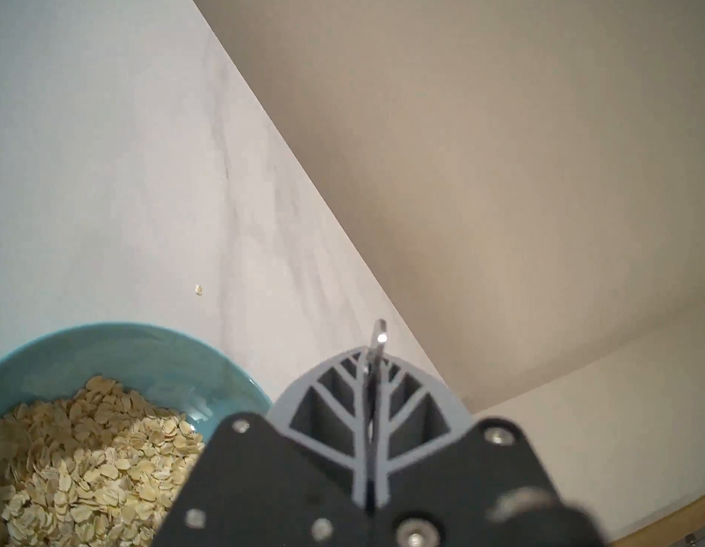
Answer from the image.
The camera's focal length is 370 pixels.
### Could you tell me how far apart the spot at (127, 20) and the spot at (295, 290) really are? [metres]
It comes to 0.375 metres.

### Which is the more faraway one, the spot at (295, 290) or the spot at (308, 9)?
The spot at (308, 9).

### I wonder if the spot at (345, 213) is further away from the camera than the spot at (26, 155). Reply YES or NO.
YES

